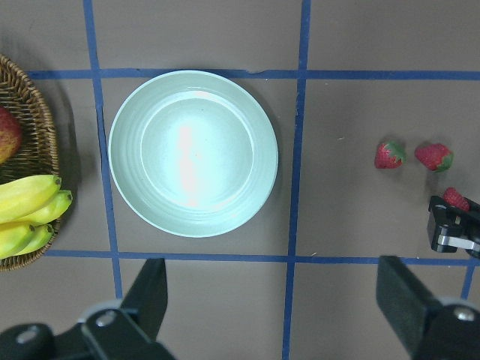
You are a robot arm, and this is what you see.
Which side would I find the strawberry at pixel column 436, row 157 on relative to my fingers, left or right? right
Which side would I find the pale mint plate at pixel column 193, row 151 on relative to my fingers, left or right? left
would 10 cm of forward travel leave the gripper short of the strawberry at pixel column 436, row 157 yep
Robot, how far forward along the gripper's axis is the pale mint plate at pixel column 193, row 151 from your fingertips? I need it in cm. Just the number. 27.1
